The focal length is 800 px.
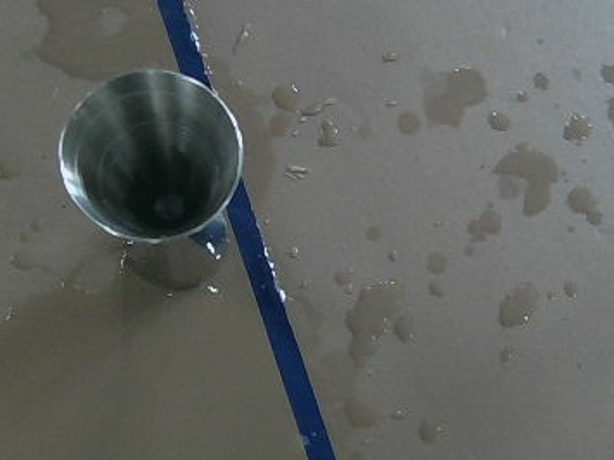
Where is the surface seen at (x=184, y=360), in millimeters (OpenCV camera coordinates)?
(-48, 52, 320)

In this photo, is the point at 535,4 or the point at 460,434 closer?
the point at 460,434

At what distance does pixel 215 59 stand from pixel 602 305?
19.8cm

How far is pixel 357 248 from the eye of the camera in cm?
33.7

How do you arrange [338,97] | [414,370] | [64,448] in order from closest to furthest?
[64,448] < [414,370] < [338,97]

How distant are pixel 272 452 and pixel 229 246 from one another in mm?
84

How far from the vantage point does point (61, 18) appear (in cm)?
34.5

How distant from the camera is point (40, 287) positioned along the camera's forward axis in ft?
1.051

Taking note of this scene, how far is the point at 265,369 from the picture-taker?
32.2 centimetres

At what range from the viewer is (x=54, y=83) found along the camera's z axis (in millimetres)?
339

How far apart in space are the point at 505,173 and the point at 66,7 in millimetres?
199

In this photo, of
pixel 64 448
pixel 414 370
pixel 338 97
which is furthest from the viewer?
pixel 338 97

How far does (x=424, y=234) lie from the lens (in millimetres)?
342

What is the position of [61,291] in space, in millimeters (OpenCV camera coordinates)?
(-96, 24, 321)

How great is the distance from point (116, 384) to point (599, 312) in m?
0.204

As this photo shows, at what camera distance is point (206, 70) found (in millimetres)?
347

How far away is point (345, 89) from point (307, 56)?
0.071 feet

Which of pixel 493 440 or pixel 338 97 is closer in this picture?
pixel 493 440

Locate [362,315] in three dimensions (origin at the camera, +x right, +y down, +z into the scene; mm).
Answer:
(23, 36, 331)

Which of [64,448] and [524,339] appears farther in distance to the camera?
[524,339]

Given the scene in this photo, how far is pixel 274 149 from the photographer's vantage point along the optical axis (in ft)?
1.124

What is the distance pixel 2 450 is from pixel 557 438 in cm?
22.0

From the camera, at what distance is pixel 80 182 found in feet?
0.736
